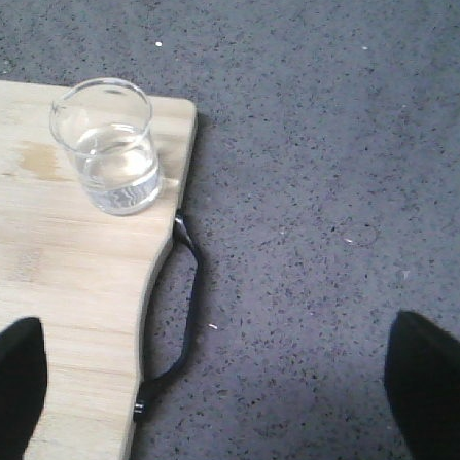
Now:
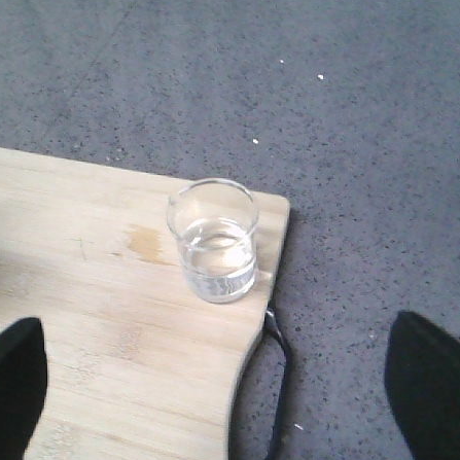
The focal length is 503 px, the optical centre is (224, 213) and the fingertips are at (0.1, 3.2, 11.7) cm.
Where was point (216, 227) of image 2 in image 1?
[113, 136]
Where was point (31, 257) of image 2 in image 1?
out of view
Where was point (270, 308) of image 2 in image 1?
[178, 215]
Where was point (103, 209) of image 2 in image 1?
out of view
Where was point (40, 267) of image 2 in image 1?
out of view
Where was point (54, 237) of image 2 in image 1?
out of view
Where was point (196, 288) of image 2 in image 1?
[96, 201]
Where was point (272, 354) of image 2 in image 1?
[184, 261]
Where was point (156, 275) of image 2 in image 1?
[54, 192]
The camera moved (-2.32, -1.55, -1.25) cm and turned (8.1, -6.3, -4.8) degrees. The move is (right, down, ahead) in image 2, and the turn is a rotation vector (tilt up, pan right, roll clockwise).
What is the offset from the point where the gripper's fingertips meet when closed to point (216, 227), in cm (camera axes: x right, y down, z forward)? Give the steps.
In image 1: (113, 136)
Lens distortion: small
With the camera's turn undone = (113, 136) rotated by (-8.1, 6.3, 4.8) degrees = (175, 202)
Disparity in x = 175 − 216 = -41 px
Pixels from centre = 175 − 224 = -49 px
Depth = (focal length × move right − pixels from centre × move ahead) ÷ disparity = (503 × (-2.32) − (-49) × (-1.25)) ÷ (-41) = (-1166.96 − 61.25) ÷ (-41) = -1228.21 ÷ (-41) = 30.0 cm
Right of the camera = (x − centre x) × depth ÷ focal length = (216 − 224) × 30.0 ÷ 503 = -0.5 cm
Down from the camera = (y − centre y) × depth ÷ focal length = (227 − 213) × 30.0 ÷ 503 = 0.8 cm
Offset = (right, down, depth) − fingertips = (-0.5, 0.8, 30.0) − (0.1, 3.2, 11.7) = (-0.6, -2.4, 18.3) cm
Between the fingers? no
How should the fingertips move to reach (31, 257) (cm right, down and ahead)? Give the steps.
In image 1: out of view, so can't triangulate
Depth ≈ 32.6 cm
Right of the camera = (x − centre x) × depth ÷ focal length = (31 − 224) × 32.6 ÷ 503 = -12.5 cm
Down from the camera = (y − centre y) × depth ÷ focal length = (257 − 213) × 32.6 ÷ 503 = 2.9 cm
Offset = (right, down, depth) − fingertips = (-12.5, 2.9, 32.6) − (0.1, 3.2, 11.7) = (-12.6, -0.3, 20.9) cm
Between the fingers? no
